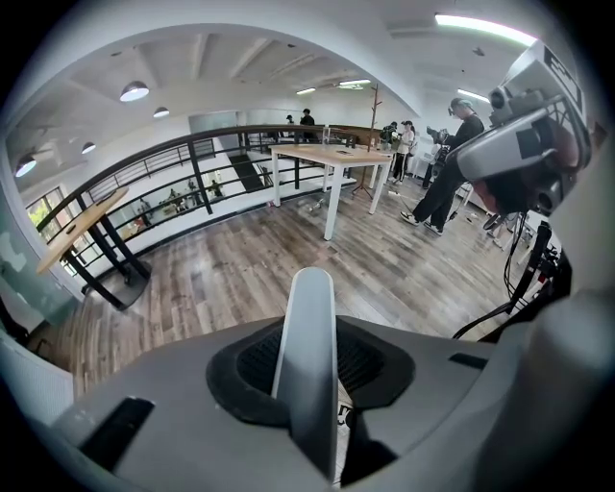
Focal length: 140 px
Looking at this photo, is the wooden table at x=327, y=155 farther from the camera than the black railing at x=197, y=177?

Nope.

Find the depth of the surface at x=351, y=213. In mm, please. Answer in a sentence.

The estimated depth of the surface at x=351, y=213 from the camera is 1821 mm.

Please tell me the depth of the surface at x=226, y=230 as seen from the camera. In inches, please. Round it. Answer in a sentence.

The depth of the surface at x=226, y=230 is 57 in.

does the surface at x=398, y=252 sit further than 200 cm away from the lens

Nope.

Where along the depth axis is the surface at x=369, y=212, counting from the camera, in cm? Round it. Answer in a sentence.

The surface at x=369, y=212 sits 188 cm from the camera.

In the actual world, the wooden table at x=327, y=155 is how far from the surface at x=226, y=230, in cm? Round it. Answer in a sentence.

The straight-line distance between the wooden table at x=327, y=155 and the surface at x=226, y=230 is 124 cm.

